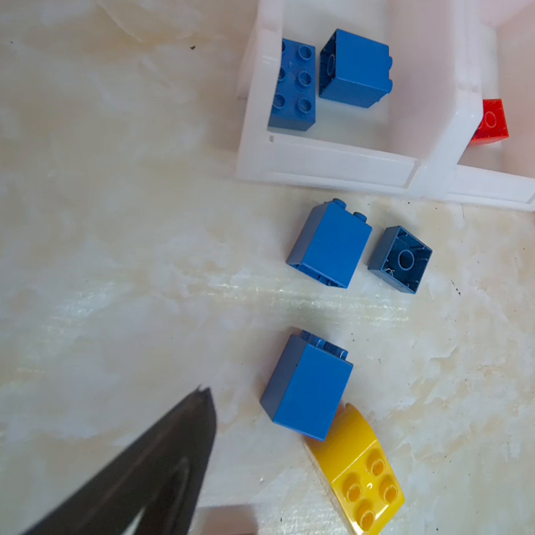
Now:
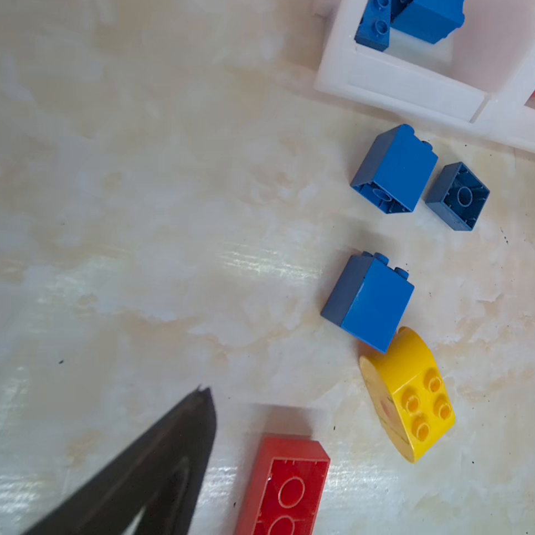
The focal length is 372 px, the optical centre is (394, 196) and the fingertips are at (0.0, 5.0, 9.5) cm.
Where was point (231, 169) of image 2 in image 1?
[154, 266]
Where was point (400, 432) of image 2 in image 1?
[347, 520]
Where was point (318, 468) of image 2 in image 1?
out of view
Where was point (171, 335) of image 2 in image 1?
[92, 452]
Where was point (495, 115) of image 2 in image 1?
[428, 179]
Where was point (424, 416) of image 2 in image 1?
[368, 502]
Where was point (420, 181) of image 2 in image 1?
[353, 255]
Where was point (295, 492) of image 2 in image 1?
out of view
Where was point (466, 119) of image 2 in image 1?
[399, 185]
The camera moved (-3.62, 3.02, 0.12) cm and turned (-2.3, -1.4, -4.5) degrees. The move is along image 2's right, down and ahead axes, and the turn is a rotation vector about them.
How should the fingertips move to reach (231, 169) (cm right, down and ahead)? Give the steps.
Match in image 1: (154, 266)
Lens distortion: small
With the camera's turn undone = (154, 266) rotated by (2.3, 1.4, 4.5) degrees = (164, 231)
Disparity in x = 164 - 231 = -67 px
Pixels from centre = 164 - 394 = -230 px
Depth = (focal length · move right - pixels from centre · move ahead) / disparity = (372 · (-3.62) - (-230) · 0.12) / (-67) = (-1346.64 - (-27.6)) / (-67) = -1319.04 / (-67) = 19.7 cm
Right of the camera = (x - centre x) · depth / focal length = (231 - 394) · 19.7 / 372 = -8.6 cm
Down from the camera = (y - centre y) · depth / focal length = (169 - 196) · 19.7 / 372 = -1.4 cm
Offset = (right, down, depth) - fingertips = (-8.6, -1.4, 19.7) - (0.0, 5.0, 9.5) = (-8.6, -6.4, 10.2) cm
Between the fingers? no
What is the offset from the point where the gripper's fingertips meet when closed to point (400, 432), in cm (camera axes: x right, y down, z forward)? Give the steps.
Match in image 1: (347, 520)
Lens distortion: small
With the camera's turn undone = (347, 520) rotated by (2.3, 1.4, 4.5) degrees = (334, 489)
Disparity in x = 334 - 400 = -66 px
Pixels from centre = 334 - 394 = -60 px
Depth = (focal length · move right - pixels from centre · move ahead) / disparity = (372 · (-3.62) - (-60) · 0.12) / (-66) = (-1346.64 - (-7.2)) / (-66) = -1339.44 / (-66) = 20.3 cm
Right of the camera ≈ 0.3 cm
Down from the camera ≈ 12.1 cm
Offset = (right, down, depth) - fingertips = (0.3, 12.1, 20.3) - (0.0, 5.0, 9.5) = (0.3, 7.1, 10.8) cm
Between the fingers? no
